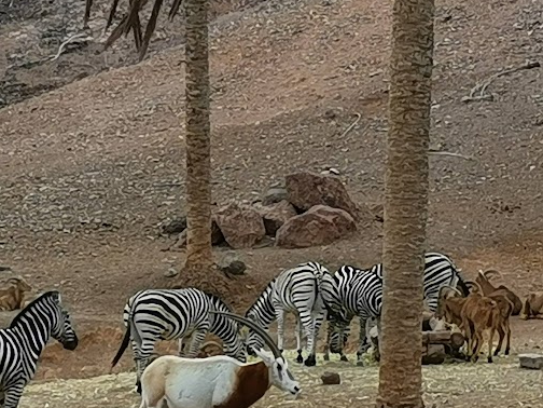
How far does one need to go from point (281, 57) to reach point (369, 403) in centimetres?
2640

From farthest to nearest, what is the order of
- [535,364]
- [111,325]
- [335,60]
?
[335,60], [111,325], [535,364]

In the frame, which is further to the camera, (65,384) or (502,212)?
(502,212)

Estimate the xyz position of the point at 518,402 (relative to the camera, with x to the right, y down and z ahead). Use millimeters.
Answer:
(2080, 1670, 13095)

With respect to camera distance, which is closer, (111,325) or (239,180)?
(111,325)

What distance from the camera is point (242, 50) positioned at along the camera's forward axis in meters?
41.2

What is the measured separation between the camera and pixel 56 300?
13171 millimetres

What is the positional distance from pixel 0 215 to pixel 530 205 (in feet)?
31.7

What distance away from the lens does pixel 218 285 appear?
2243cm

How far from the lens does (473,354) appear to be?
15.9m

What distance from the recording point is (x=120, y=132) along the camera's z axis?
35.2 metres

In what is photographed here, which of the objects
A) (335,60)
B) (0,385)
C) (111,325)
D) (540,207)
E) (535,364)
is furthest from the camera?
(335,60)

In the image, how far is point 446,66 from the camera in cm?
3450

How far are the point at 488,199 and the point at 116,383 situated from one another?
510 inches

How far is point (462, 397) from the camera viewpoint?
1353 centimetres

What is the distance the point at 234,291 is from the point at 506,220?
588 centimetres

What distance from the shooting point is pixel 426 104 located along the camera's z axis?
12.5 meters

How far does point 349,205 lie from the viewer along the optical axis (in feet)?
86.9

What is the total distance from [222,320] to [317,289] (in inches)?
68.2

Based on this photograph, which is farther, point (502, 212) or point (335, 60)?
point (335, 60)

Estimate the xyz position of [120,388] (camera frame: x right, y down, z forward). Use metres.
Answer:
(-1.51, 1.83, 15.03)

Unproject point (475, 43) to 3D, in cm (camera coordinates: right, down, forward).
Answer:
(474, -374, 3566)

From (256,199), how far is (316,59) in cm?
1086
